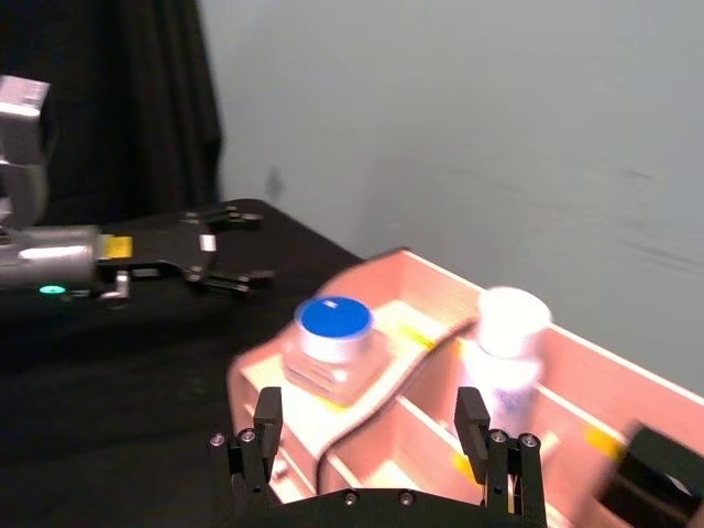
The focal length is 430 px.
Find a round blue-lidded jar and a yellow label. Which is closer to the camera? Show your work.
Round blue-lidded jar: at (336, 325), depth: about 29.7 cm
Yellow label: at (118, 246), depth: about 37.8 cm
Comparison: 29.7 < 37.8
Closer to the camera: round blue-lidded jar
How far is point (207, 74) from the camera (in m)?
0.93
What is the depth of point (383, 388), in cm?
32.2
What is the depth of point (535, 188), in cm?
43.5
